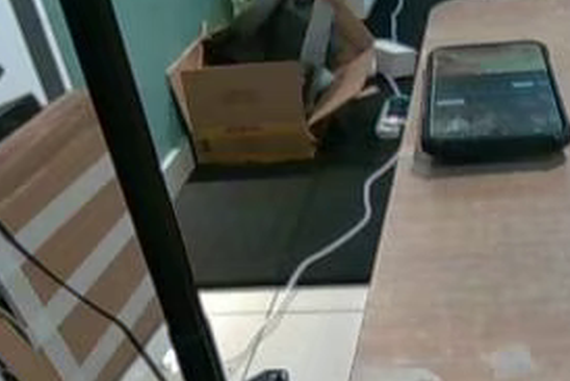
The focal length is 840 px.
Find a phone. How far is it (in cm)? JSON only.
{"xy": [491, 107], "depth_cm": 46.2}
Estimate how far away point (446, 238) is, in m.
0.39
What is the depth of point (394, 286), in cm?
35.9
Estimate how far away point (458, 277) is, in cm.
35.8
